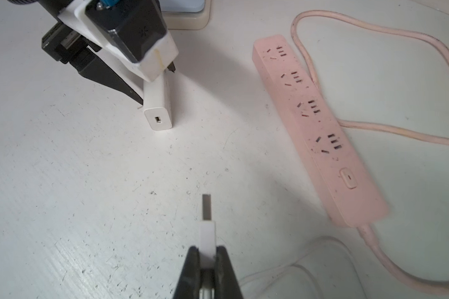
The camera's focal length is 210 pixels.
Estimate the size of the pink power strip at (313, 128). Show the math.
Actual span ≈ 22.8 cm
Edges: (264, 38), (365, 224)
Apparent span = √((365 - 264)² + (224 - 38)²) = 212 px
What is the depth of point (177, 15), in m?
0.321
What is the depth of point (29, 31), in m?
0.355
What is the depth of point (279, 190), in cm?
22.8
